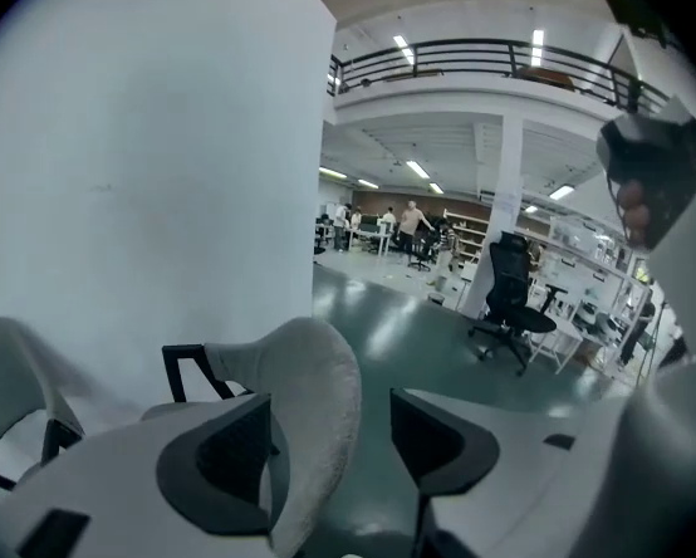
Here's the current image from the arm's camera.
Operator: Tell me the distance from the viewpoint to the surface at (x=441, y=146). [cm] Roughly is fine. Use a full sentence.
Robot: The z-distance from the camera to the surface at (x=441, y=146) is 307 cm.
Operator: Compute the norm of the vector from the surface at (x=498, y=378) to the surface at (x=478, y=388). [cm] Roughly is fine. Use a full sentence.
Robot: The distance of the surface at (x=498, y=378) from the surface at (x=478, y=388) is about 28 cm.
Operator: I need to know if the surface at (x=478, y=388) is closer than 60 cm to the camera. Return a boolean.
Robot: False
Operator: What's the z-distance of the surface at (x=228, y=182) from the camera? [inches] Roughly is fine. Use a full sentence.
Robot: The surface at (x=228, y=182) is at a depth of 20 in.
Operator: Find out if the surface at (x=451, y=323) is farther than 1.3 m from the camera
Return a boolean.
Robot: True
